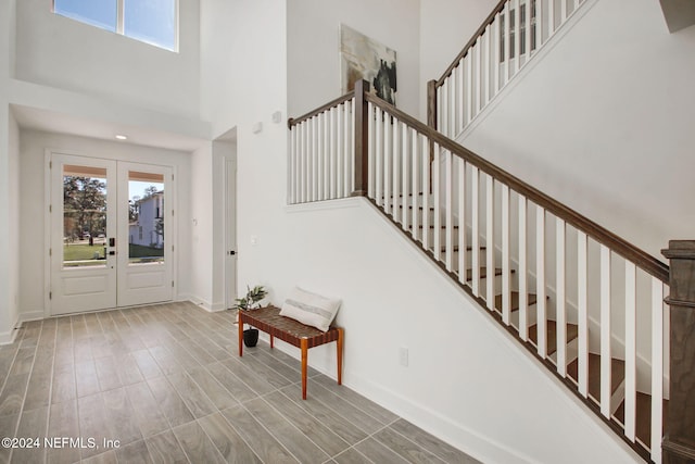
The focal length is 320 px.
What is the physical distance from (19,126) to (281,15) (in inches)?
154

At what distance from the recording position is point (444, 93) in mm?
3648

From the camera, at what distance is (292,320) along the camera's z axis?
10.0 ft

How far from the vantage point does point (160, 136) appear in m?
4.89

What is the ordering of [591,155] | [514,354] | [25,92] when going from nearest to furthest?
[514,354]
[591,155]
[25,92]

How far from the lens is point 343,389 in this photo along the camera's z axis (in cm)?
270

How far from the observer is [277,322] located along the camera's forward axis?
3.00m

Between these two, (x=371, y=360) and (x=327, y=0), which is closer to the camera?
(x=371, y=360)

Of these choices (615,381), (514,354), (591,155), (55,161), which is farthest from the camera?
(55,161)

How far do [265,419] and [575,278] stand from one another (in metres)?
2.58

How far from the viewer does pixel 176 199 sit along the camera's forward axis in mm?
5738

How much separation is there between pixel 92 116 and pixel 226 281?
2.83 meters

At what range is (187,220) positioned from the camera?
5871 millimetres

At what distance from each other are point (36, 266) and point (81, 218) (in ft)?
2.78

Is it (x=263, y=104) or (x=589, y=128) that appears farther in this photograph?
(x=263, y=104)

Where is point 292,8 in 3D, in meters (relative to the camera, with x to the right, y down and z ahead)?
(-0.58, -2.38, 3.45)

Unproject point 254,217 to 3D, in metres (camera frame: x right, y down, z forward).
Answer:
(-1.15, -0.18, 4.02)

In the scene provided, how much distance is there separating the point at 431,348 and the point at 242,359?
207 centimetres

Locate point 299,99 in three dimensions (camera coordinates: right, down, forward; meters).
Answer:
(-0.53, -1.44, 3.53)

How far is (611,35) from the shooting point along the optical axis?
7.97 ft

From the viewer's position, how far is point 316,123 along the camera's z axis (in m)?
3.12

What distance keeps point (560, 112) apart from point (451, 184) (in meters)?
1.44
